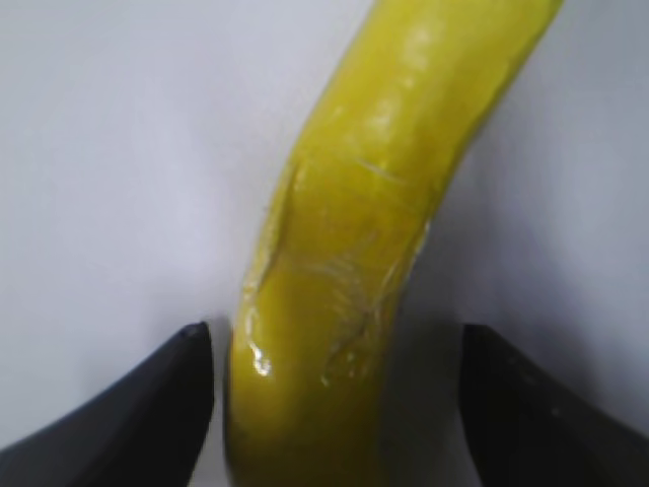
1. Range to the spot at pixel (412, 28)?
96 millimeters
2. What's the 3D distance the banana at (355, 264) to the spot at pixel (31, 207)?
99 millimeters
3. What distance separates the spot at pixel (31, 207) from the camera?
140 millimeters
